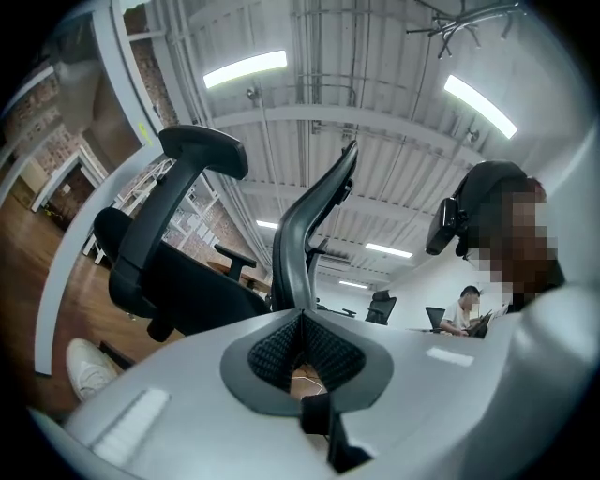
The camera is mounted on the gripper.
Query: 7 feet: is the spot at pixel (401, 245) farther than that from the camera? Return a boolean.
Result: true
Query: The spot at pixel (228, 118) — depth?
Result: around 6.0 feet
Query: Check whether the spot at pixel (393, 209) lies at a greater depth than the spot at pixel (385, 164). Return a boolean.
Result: true
